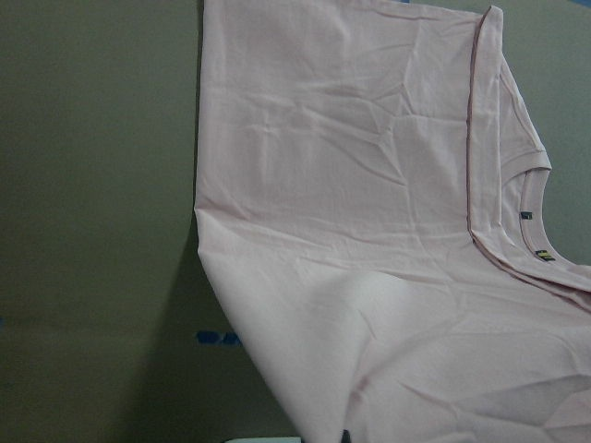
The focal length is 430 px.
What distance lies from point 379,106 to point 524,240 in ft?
0.677

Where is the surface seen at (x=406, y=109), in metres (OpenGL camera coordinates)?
(0.108, 0.112, -0.418)

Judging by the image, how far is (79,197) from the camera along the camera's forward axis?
0.342m

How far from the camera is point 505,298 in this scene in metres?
0.400

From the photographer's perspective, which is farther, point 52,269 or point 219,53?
point 219,53

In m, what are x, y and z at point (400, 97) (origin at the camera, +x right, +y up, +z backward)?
(0.101, 0.123, -0.417)

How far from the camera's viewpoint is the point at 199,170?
365 millimetres

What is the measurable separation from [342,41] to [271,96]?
90mm

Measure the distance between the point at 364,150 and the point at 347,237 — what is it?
0.084m

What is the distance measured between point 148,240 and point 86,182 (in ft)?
0.219

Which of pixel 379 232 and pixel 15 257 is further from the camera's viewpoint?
pixel 379 232

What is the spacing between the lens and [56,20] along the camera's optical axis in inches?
13.60

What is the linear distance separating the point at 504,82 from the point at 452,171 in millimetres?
116

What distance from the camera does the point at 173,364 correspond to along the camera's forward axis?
13.90 inches

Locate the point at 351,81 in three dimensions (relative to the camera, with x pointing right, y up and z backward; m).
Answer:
(0.052, 0.135, -0.406)

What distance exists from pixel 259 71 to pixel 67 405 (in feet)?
1.039

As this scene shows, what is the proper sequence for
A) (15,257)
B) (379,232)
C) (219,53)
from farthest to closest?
(379,232) → (219,53) → (15,257)

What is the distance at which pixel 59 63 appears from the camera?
0.344 metres

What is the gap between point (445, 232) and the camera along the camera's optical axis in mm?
422

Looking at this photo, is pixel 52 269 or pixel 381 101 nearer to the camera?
pixel 52 269

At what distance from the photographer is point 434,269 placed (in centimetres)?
40.5

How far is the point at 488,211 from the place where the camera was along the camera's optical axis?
0.435m

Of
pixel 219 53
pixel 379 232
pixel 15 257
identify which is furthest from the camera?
pixel 379 232
